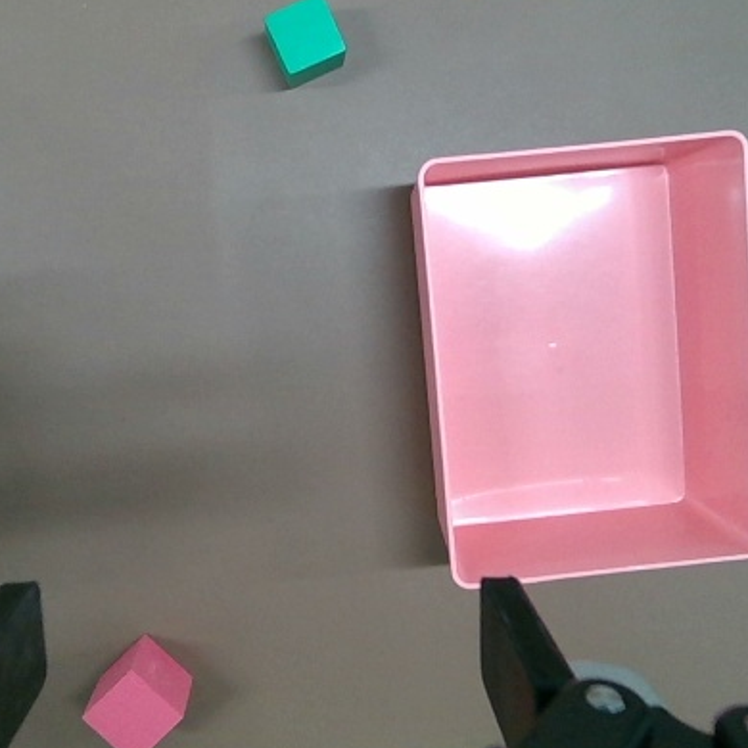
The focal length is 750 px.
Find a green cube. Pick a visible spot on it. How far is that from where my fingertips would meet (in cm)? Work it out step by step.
Where the fingertips would meet: at (262, 589), depth ≈ 16.4 cm
Green cube: at (303, 37), depth ≈ 56.2 cm
Forward = object depth - fingertip depth = 56.2 - 16.4 = 39.8 cm
Right of the fingertips ≈ 0.5 cm
Down from the fingertips ≈ -27.4 cm
Total distance = √(forward² + right² + down²) = √(39.8² + 0.5² + (-27.4)²) = 48.3 cm
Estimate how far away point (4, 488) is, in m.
0.645
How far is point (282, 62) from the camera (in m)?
0.568
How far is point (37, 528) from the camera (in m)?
0.649
